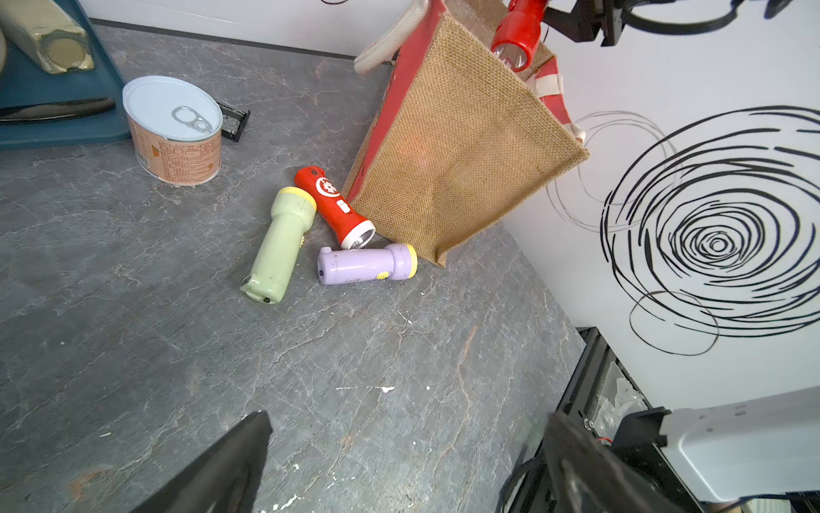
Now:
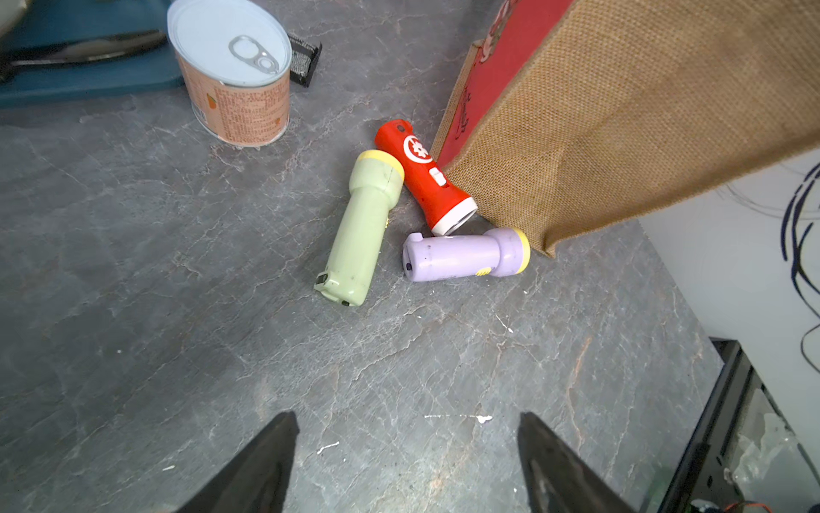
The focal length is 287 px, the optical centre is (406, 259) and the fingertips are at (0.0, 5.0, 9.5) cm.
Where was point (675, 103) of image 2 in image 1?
[483, 155]
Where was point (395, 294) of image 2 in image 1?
[311, 296]
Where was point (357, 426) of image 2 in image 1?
[277, 397]
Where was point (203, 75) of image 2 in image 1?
[150, 133]
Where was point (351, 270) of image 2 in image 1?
[270, 272]
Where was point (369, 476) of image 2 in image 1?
[287, 436]
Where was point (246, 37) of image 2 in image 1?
[186, 107]
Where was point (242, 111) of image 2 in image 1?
[181, 158]
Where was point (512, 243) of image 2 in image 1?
[402, 252]
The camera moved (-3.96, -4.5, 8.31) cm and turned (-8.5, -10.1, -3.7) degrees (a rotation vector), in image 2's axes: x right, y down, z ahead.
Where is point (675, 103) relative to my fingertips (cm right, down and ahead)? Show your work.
Match in image 1: (483, 155)
Lens distortion: small
With the camera's turn undone = (483, 155) rotated by (8.5, 10.1, 3.7) degrees = (558, 102)
Disparity in x = 558 - 675 = -117 px
Pixels from centre = 558 - 406 = 152 px
Depth = (focal length * move right - pixels from centre * move ahead) / disparity = (287 * (-3.96) - 152 * 8.31) / (-117) = (-1136.52 - 1263.12) / (-117) = -2399.64 / (-117) = 20.5 cm
Right of the camera ≈ 19.3 cm
Down from the camera ≈ -10.5 cm
Offset = (right, down, depth) - fingertips = (19.3, -10.5, 20.5) - (0.0, 5.0, 9.5) = (19.3, -15.5, 11.0) cm
Between the fingers? no
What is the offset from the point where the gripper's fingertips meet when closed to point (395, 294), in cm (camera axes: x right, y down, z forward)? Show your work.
Match in image 1: (311, 296)
Lens distortion: small
With the camera's turn undone = (311, 296) rotated by (8.5, 10.1, 3.7) degrees = (364, 248)
Disparity in y = 248 - 294 = -46 px
Pixels from centre = 248 - 259 = -11 px
Depth = (focal length * move down - pixels from centre * move ahead) / disparity = (287 * (-4.5) - (-11) * 8.31) / (-46) = (-1291.5 - (-91.41)) / (-46) = -1200.09 / (-46) = 26.1 cm
Right of the camera ≈ -1.1 cm
Down from the camera ≈ 3.0 cm
Offset = (right, down, depth) - fingertips = (-1.1, 3.0, 26.1) - (0.0, 5.0, 9.5) = (-1.1, -2.0, 16.6) cm
Between the fingers? no
